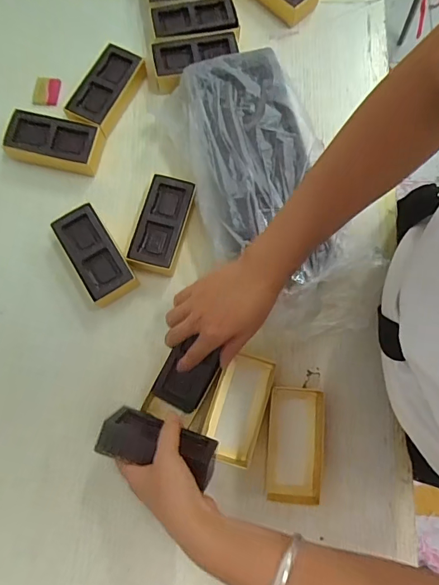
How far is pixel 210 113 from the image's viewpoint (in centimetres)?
47.5

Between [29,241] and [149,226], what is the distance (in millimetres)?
162

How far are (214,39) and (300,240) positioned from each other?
0.352 metres

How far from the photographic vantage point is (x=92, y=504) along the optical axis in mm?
451

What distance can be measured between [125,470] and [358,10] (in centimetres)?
67.1

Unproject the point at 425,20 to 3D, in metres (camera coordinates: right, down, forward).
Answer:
(0.716, -0.943, 1.428)

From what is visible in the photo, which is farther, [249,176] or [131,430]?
[249,176]

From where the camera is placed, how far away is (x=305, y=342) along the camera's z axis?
481mm

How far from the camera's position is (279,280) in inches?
14.69

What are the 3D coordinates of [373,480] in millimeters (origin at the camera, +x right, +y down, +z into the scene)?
(170, 206, 452)

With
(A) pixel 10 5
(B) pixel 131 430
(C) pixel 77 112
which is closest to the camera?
(B) pixel 131 430

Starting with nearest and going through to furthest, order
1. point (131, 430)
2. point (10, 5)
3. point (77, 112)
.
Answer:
point (131, 430)
point (77, 112)
point (10, 5)

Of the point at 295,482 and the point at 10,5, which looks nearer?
the point at 295,482

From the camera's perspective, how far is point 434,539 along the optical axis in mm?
1119

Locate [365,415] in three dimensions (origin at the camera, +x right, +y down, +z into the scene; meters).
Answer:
(0.166, 0.139, 0.466)

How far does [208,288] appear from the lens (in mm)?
394

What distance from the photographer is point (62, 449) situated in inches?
18.41

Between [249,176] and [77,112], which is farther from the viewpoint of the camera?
[77,112]

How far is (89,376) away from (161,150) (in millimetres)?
295

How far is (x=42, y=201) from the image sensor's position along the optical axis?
1.737 feet

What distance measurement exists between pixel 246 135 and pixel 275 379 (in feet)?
0.933

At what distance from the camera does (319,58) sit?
565 millimetres

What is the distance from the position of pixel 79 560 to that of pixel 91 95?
54.7 centimetres
